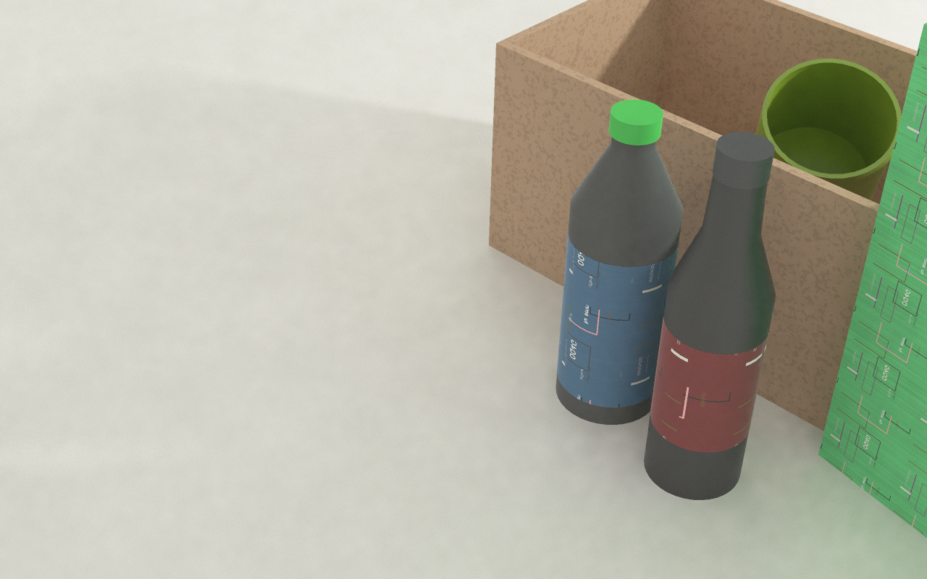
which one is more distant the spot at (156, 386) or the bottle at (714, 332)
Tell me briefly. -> Probably the spot at (156, 386).
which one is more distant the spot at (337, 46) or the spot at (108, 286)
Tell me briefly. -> Probably the spot at (337, 46).
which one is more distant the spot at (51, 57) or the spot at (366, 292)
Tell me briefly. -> Probably the spot at (51, 57).
